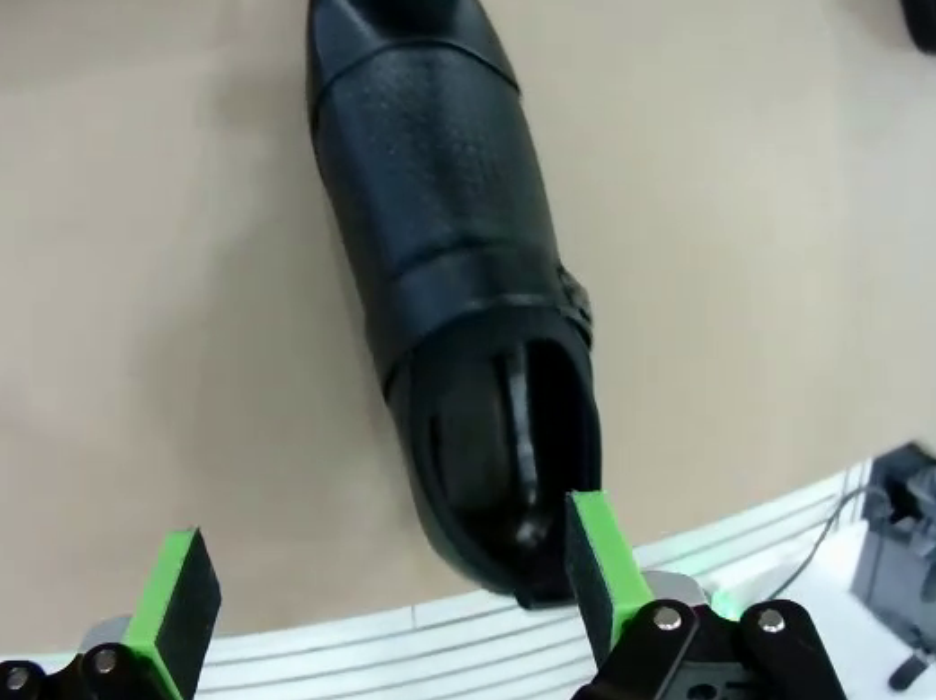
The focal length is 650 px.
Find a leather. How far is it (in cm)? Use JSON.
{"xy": [478, 334], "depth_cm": 19.4}
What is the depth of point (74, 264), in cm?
25.1
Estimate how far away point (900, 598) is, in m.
1.842
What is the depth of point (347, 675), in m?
0.501
